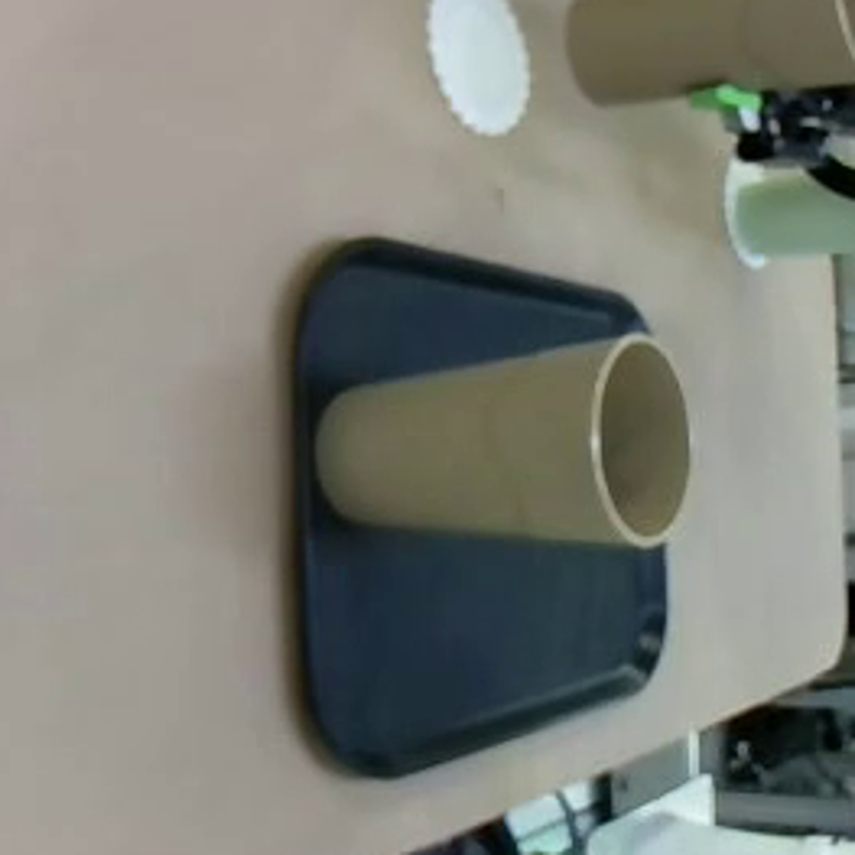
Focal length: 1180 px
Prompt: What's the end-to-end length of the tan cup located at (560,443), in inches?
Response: 6.7 in

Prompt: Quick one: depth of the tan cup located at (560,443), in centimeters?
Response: 45.4 cm

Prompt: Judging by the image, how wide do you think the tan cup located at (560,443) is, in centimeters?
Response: 7.1 cm

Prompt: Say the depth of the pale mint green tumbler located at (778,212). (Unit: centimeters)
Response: 94.0 cm

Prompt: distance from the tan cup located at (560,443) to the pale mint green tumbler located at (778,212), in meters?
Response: 0.541 m

